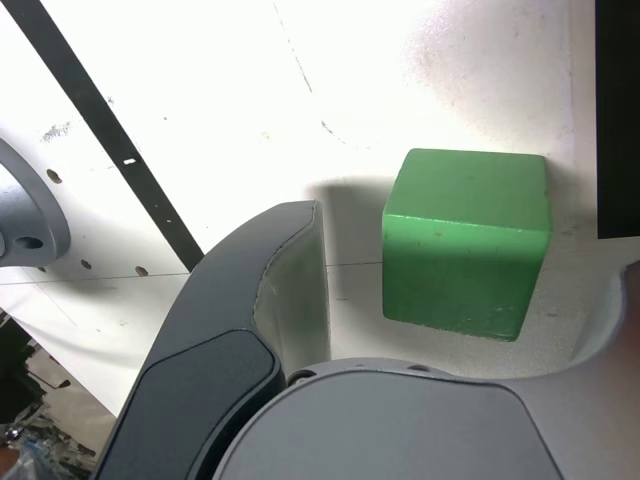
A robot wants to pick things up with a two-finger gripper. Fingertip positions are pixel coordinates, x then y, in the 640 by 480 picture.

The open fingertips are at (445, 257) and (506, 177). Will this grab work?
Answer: No

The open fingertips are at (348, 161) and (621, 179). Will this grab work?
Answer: Yes

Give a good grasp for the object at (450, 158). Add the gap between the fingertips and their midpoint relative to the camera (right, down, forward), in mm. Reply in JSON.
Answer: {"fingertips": [[369, 210], [572, 232]], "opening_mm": 61, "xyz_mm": [47, -6, 124]}

